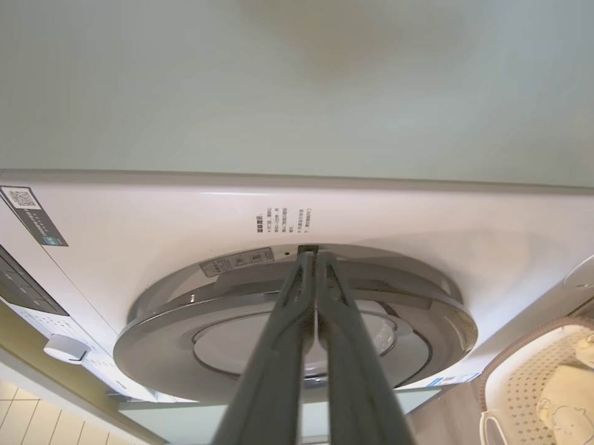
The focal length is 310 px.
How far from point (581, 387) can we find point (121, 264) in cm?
63.7

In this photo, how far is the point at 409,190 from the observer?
0.236 metres

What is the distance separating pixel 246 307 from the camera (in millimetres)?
275

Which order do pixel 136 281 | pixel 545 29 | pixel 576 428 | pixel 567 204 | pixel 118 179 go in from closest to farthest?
pixel 545 29, pixel 118 179, pixel 567 204, pixel 136 281, pixel 576 428

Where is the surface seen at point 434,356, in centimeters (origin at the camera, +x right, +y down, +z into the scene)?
(18.1, 17.8, 38.9)

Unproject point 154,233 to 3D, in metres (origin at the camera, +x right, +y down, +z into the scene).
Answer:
(-0.120, 0.009, 0.265)

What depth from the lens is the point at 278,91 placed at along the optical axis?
18.1 cm

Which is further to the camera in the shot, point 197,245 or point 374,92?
point 197,245

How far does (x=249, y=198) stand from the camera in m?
0.237

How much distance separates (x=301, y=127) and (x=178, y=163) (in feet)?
0.296

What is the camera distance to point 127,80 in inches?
6.98

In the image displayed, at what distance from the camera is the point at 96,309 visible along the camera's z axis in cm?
35.1

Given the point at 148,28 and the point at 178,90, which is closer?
the point at 148,28

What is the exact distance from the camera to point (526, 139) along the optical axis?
0.203m

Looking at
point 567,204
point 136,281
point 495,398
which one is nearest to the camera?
point 567,204

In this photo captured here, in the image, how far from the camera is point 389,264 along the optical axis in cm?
30.7

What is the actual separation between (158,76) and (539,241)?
0.358 metres

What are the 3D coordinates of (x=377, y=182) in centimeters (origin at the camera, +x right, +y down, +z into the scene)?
(6.3, -3.1, 23.4)

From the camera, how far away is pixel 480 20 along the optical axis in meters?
0.151

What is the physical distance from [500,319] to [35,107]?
1.823ft

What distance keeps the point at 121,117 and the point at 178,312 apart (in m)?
0.175

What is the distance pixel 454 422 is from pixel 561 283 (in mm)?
667

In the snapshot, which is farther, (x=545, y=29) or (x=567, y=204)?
(x=567, y=204)
